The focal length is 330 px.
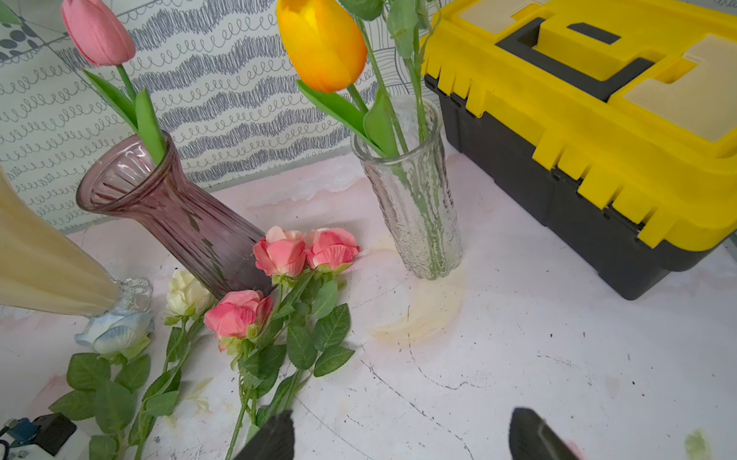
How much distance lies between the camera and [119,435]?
0.42m

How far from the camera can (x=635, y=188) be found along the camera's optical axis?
0.713 feet

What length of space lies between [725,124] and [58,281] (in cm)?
68.0

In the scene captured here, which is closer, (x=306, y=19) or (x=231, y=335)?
(x=306, y=19)

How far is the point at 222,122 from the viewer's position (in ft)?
1.91

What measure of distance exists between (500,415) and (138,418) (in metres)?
0.43

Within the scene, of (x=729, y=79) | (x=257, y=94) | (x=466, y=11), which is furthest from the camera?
(x=257, y=94)

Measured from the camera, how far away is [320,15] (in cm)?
13.6

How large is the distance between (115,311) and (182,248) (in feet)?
0.79

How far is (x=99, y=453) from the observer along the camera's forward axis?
0.40m

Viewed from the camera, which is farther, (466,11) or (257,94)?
(257,94)

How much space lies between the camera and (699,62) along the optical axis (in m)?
0.23

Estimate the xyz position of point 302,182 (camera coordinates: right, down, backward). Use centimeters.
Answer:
(-11.0, -7.6, -58.3)

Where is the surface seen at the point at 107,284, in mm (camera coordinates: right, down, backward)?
(-375, 76, -508)

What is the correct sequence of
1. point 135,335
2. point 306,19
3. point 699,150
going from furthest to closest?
point 135,335 > point 699,150 > point 306,19

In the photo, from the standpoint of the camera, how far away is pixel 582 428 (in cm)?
27.3

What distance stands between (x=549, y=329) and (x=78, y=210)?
2.942 ft

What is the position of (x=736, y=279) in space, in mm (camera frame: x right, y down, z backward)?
(370, 47, -290)

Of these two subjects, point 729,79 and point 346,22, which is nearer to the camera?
point 346,22

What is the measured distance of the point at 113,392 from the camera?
437 mm

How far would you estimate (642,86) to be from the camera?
235 millimetres

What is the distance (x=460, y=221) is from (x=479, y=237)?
0.117 ft

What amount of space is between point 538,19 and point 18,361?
2.812ft
